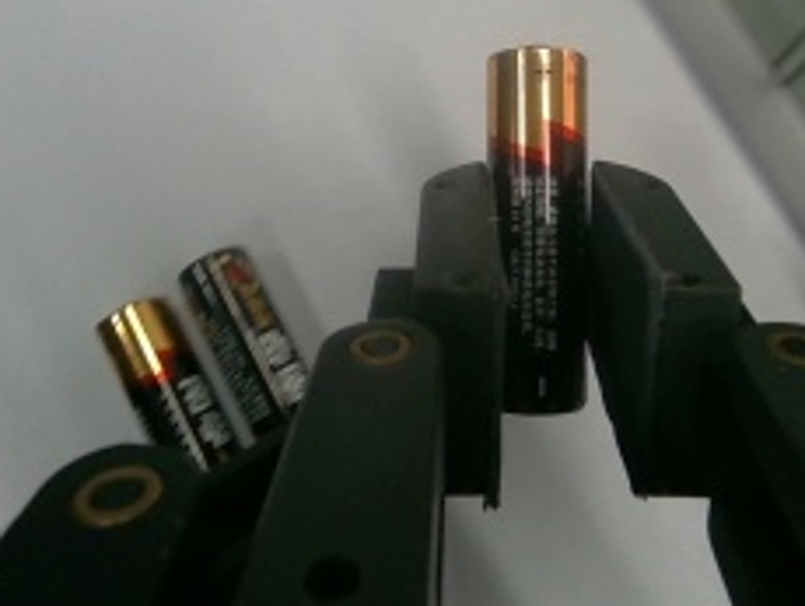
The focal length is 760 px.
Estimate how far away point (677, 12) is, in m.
0.160
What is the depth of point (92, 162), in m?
0.160
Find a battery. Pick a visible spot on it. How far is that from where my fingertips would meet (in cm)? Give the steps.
Where the fingertips would meet: at (527, 239), depth ≈ 11.2 cm
Battery: at (537, 225), depth ≈ 9.3 cm
Ahead = object depth - fingertip depth = 9.3 - 11.2 = -1.9 cm
Right of the fingertips ≈ 0.0 cm
Down from the fingertips ≈ -0.3 cm
Distance = √(ahead² + right² + down²) = √((-1.9)² + 0.0² + (-0.3)²) = 1.9 cm
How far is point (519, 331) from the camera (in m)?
0.091
